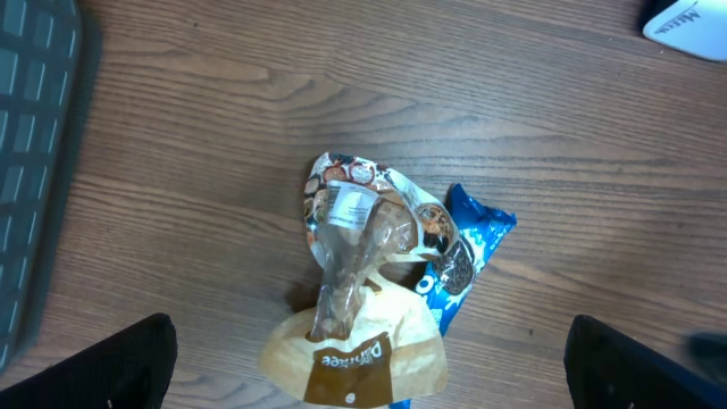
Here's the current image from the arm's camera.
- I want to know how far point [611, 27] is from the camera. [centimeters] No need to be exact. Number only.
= 32
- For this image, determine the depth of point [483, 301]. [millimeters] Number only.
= 339
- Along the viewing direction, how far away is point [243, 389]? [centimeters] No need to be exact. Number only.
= 34
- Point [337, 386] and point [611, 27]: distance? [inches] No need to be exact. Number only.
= 15
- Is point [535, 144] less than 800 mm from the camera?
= yep
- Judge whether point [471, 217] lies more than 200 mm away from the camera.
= yep
